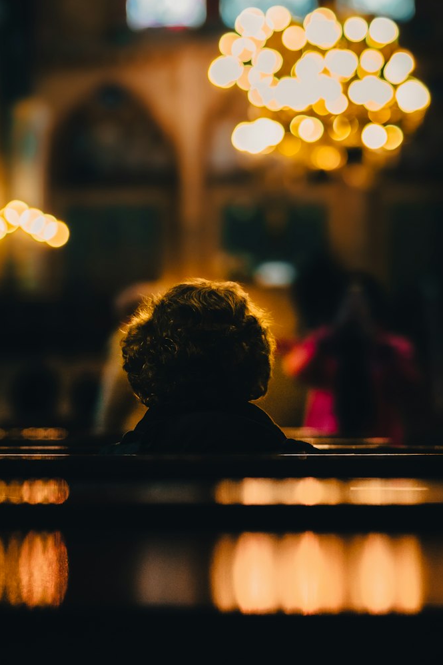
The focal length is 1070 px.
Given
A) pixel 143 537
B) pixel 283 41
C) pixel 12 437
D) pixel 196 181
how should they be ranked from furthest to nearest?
pixel 196 181
pixel 283 41
pixel 12 437
pixel 143 537

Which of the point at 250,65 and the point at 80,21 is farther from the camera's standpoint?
the point at 80,21

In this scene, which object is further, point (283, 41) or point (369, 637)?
point (283, 41)

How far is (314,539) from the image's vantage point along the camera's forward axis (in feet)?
5.22

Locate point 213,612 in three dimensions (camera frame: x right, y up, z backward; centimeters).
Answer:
(-1, -31, -118)

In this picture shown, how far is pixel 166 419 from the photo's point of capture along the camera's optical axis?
7.14 ft

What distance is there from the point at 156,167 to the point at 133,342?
47.5ft

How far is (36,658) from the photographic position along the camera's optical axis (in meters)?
1.23

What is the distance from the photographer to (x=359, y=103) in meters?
8.09

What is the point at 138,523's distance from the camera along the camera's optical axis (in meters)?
1.68

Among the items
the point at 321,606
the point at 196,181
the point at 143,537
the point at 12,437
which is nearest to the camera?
the point at 321,606

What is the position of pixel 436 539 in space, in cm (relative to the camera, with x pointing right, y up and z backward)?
(32, -31, -160)

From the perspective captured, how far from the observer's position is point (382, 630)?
1.19m

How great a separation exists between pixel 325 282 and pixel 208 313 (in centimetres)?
239

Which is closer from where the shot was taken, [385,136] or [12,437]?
[12,437]

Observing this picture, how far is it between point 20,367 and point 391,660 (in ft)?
34.4

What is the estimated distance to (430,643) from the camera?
3.97 feet

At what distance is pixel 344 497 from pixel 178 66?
1479cm

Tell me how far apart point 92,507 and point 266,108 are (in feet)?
22.8

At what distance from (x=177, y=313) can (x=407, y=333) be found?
941cm

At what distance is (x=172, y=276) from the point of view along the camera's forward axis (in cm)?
1531

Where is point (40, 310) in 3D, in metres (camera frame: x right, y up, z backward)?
(-1.97, 0.24, -11.66)

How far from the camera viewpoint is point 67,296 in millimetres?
11786
